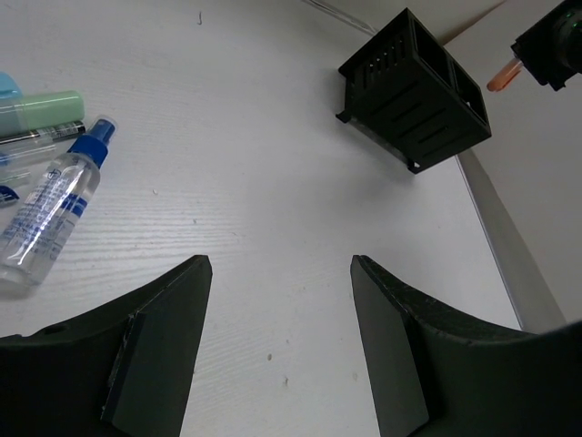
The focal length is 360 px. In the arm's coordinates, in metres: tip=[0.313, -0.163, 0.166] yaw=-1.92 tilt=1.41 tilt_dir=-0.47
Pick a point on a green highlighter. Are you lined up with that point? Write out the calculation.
Green highlighter: at (23, 114)
Spot straight below the gripper: (155, 325)
Gap right in the image ≈ -0.119 m
Gap up in the image ≈ 0.124 m
Image right, in the arm's axes = (cos(yaw), sin(yaw)) = (cos(-1.92), sin(-1.92)) = (-0.342, -0.940)
Image up, in the arm's axes = (-sin(yaw), cos(yaw)) = (0.940, -0.342)
Move = gap right × image right + gap up × image up = -0.119 × (-0.342, -0.940) + 0.124 × (0.940, -0.342) = (0.157, 0.069) m
Goal = tip + move = (0.313, -0.163) + (0.157, 0.069) = (0.470, -0.094) m
Distance to move = √(0.157² + 0.069²) = 0.171 m
Lined up (within 0.02 m)? 0.171 ≥ 0.02, so no
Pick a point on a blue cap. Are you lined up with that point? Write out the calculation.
Blue cap: at (92, 143)
Spot straight below the gripper: (155, 325)
Gap right in the image ≈ -0.075 m
Gap up in the image ≈ 0.115 m
Image right, in the arm's axes = (cos(yaw), sin(yaw)) = (cos(-1.92), sin(-1.92)) = (-0.342, -0.940)
Image up, in the arm's axes = (-sin(yaw), cos(yaw)) = (0.940, -0.342)
Move = gap right × image right + gap up × image up = -0.075 × (-0.342, -0.940) + 0.115 × (0.940, -0.342) = (0.134, 0.031) m
Goal = tip + move = (0.313, -0.163) + (0.134, 0.031) = (0.447, -0.132) m
Distance to move = √(0.134² + 0.031²) = 0.138 m
Lined up (within 0.02 m)? 0.138 ≥ 0.02, so no
